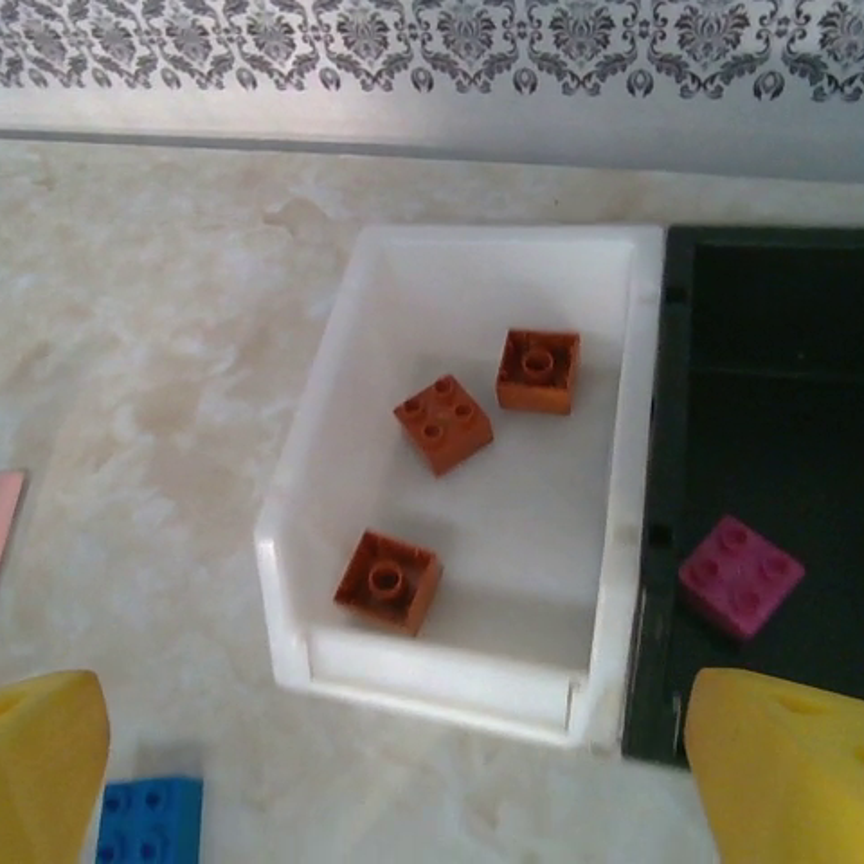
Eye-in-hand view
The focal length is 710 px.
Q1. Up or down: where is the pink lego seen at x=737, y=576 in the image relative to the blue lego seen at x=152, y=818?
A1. up

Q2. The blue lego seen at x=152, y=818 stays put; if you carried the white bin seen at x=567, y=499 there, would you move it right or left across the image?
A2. left

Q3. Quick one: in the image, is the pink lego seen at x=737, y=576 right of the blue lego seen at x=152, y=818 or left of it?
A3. right

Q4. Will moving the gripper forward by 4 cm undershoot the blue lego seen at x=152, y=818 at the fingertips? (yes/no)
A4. Yes

